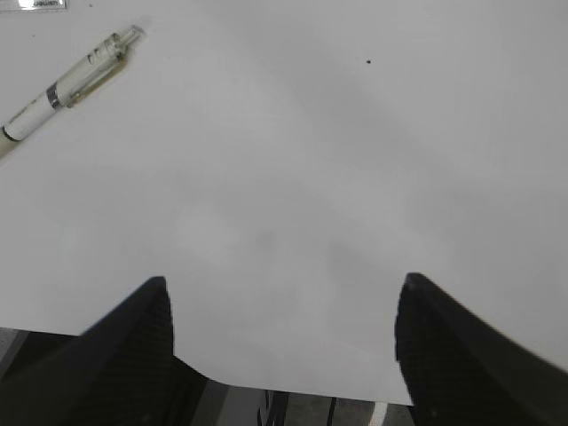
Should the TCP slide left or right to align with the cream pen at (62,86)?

The answer is left.

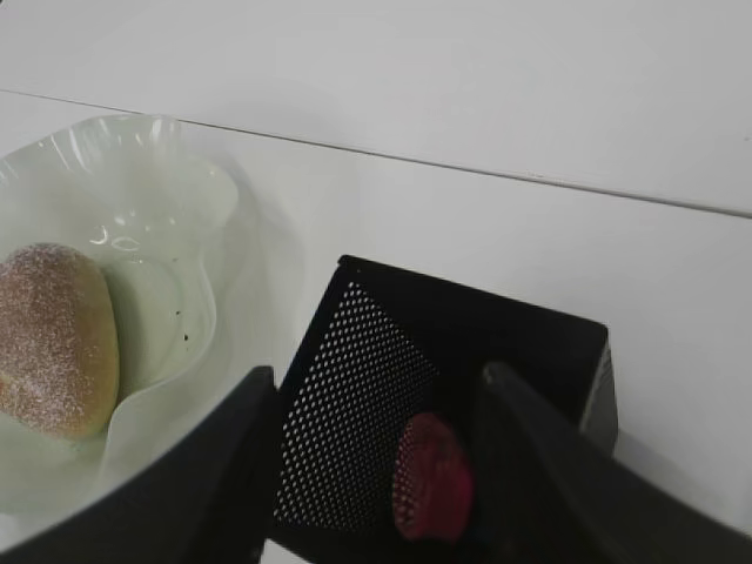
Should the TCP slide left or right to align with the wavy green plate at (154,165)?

The answer is left.

